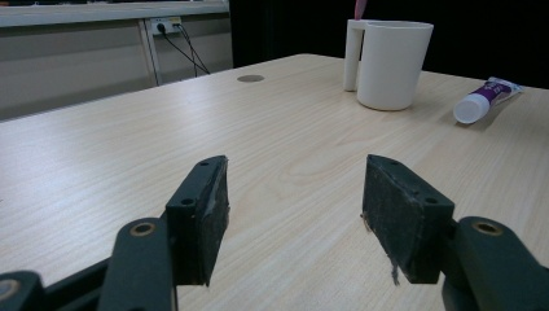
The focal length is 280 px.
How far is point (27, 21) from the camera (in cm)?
112.1
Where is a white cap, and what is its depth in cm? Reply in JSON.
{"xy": [471, 108], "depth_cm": 29.2}
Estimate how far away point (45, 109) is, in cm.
127.9
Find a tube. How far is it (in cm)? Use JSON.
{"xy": [497, 90], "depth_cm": 32.5}
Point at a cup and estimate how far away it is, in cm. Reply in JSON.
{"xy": [391, 40], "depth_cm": 30.6}
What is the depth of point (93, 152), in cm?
27.0
